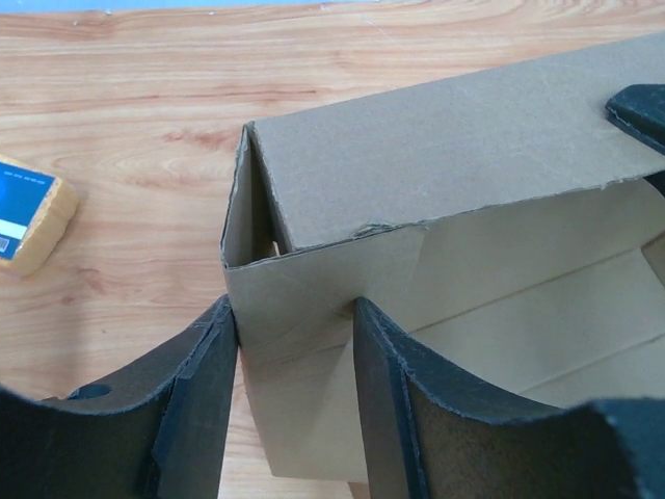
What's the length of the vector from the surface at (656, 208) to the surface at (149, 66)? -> 14.3 inches.
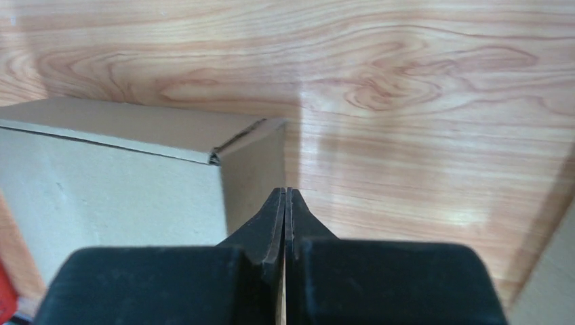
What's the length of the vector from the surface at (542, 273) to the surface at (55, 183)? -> 11.2 inches.
